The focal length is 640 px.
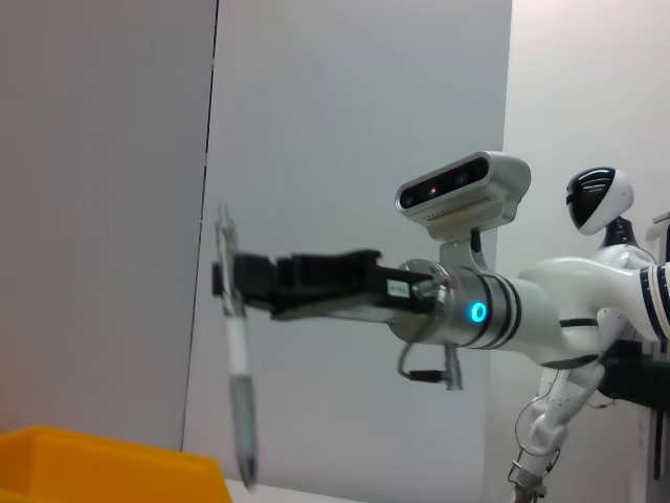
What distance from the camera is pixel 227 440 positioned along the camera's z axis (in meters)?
0.864

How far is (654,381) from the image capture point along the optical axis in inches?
71.21

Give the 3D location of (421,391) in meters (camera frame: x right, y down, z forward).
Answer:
(0.119, 0.176, 0.819)

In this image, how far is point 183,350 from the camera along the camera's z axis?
2.854ft

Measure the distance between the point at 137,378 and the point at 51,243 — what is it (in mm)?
232

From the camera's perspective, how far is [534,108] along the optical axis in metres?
2.454

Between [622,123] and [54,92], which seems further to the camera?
[622,123]

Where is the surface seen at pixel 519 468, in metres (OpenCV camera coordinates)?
(0.563, 0.633, 1.893)

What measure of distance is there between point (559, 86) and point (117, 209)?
7.024 feet

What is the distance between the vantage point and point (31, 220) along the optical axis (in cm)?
57.0

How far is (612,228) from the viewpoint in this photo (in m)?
1.951

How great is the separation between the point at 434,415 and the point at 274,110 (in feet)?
1.499

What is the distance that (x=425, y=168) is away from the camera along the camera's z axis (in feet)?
2.724

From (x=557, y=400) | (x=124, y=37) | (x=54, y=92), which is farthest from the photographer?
(x=557, y=400)

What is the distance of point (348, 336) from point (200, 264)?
228 millimetres

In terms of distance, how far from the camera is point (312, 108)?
33.98 inches

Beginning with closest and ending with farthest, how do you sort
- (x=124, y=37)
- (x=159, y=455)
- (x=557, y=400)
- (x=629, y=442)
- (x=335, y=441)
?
(x=159, y=455)
(x=124, y=37)
(x=335, y=441)
(x=557, y=400)
(x=629, y=442)

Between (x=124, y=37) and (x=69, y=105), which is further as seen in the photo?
(x=124, y=37)

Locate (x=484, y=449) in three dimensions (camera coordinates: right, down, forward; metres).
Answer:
(0.195, 0.243, 0.802)

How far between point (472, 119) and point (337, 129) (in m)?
0.176

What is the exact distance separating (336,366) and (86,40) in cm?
48.4

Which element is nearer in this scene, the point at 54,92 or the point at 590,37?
the point at 54,92

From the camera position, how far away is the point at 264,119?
87.5 cm
